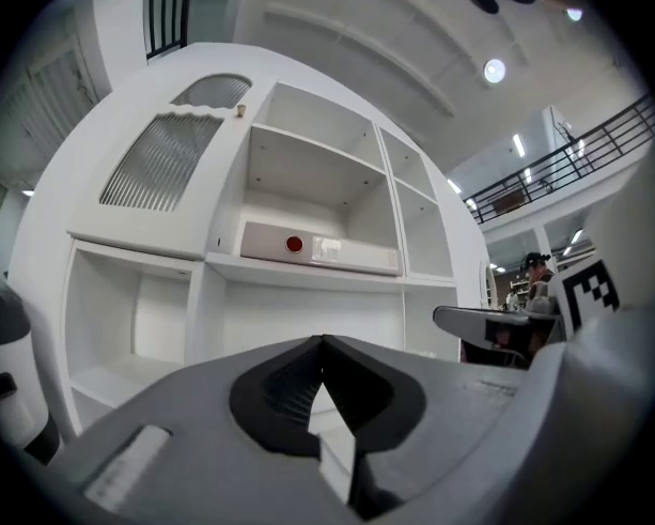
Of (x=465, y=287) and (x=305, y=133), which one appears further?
(x=465, y=287)

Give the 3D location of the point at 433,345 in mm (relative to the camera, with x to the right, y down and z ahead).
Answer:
(416, 332, 532)

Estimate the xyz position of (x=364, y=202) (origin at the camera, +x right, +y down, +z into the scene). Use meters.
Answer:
(0.131, -0.209, 0.533)

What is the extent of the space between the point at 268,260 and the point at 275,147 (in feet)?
1.022

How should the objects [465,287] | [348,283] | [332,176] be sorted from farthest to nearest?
[465,287], [332,176], [348,283]

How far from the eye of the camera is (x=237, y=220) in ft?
1.440

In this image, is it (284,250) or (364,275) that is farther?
(364,275)

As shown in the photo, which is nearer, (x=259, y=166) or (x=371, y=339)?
(x=259, y=166)

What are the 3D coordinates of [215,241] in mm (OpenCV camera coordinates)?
(-188, -35, 237)

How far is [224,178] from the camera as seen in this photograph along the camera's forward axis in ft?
0.726

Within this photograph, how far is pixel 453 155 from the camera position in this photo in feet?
10.182

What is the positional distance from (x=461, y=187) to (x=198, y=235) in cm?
634.7

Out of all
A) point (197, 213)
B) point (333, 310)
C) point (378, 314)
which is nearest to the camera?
point (197, 213)

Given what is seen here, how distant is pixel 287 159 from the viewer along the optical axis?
38.8cm

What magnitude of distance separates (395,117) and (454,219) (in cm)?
410.3

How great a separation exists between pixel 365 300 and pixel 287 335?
1.037 feet

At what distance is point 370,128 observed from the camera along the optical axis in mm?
533

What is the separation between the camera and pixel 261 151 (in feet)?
1.160

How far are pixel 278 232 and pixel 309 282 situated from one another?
16.6 centimetres

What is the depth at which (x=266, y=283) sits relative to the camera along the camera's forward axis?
0.444 m

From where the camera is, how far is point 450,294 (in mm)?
507

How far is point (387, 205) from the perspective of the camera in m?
0.432

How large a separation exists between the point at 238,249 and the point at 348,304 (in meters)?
0.411
